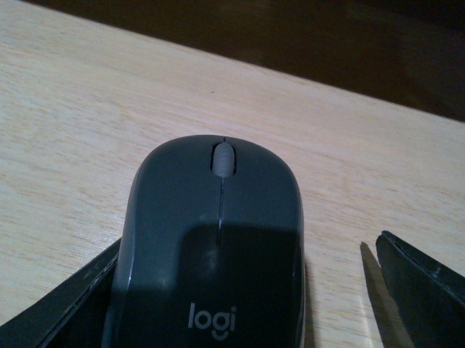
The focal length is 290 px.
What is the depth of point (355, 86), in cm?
15.2
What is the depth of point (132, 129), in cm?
12.5
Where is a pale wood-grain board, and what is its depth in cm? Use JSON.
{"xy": [73, 145], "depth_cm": 11.8}
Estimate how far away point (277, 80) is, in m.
0.147
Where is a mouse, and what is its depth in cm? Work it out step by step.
Pixel: (213, 217)
Endpoints: (121, 241), (304, 241)
Apparent span = 304 - 121 = 183 px
Real span ≈ 5.0 cm
Depth = focal length · real span / apparent span = 290 · 5.0 / 183 = 7.9 cm
